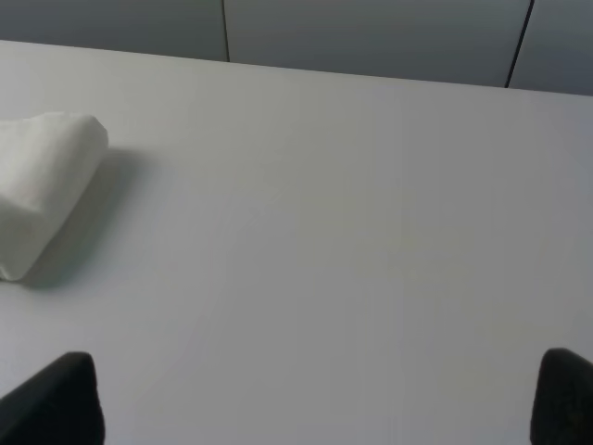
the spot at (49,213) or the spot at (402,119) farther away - The spot at (402,119)
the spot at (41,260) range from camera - 47.1 cm
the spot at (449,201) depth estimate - 51.5 cm
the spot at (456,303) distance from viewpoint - 44.1 cm
